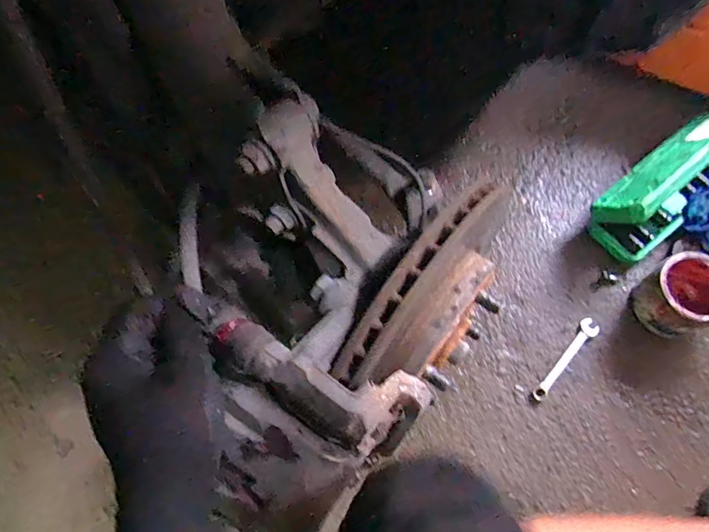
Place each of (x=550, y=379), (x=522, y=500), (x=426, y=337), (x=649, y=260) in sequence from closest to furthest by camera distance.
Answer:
(x=426, y=337) → (x=522, y=500) → (x=550, y=379) → (x=649, y=260)

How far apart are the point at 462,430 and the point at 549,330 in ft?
0.656

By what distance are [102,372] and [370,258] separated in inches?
6.67

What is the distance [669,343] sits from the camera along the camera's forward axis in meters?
0.648

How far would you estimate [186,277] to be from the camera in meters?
0.310

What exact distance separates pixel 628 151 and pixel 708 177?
125 mm

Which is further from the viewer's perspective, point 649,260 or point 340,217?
point 649,260

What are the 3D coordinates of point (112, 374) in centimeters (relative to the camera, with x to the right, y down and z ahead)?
(-13.4, 6.1, 26.3)

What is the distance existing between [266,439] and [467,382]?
0.445 meters

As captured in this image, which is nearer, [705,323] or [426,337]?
[426,337]

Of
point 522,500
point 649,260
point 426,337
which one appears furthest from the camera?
point 649,260

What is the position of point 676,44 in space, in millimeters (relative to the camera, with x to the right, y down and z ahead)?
(586, -396, 851)

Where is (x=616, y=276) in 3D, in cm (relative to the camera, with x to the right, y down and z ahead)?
(40.2, 1.7, 69.3)

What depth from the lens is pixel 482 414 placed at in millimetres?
626

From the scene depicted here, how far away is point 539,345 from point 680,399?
206 millimetres

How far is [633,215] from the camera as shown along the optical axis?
65.0cm

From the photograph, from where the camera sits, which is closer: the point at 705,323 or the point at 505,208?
the point at 705,323

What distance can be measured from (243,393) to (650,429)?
1.986 feet

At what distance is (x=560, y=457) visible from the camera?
1.961 feet

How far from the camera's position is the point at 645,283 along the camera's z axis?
0.647 metres

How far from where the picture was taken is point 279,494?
26.6 cm

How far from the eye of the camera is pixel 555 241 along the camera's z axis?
0.731m

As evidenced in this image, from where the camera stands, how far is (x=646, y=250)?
69.2 centimetres
